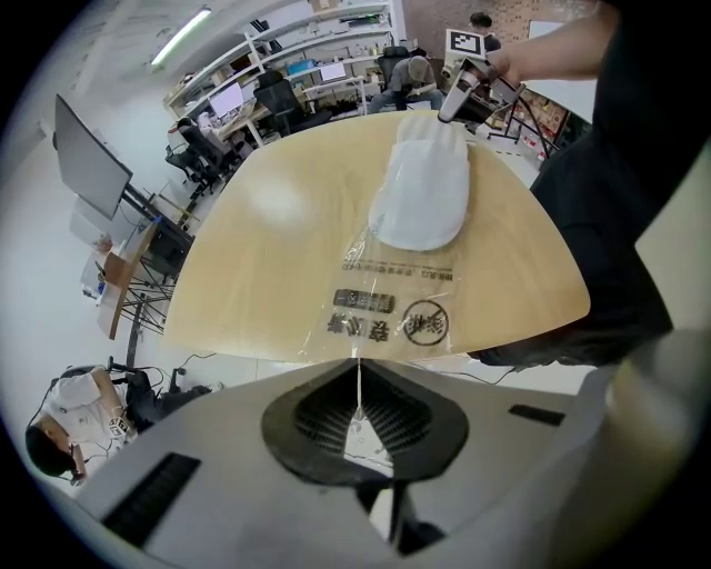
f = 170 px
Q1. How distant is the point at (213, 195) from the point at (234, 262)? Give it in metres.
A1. Close to 3.241 m.

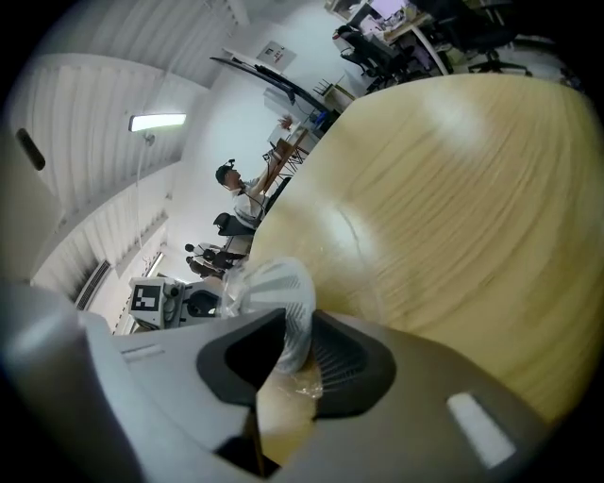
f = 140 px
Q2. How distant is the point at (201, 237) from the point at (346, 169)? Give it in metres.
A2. Close to 4.970 m.

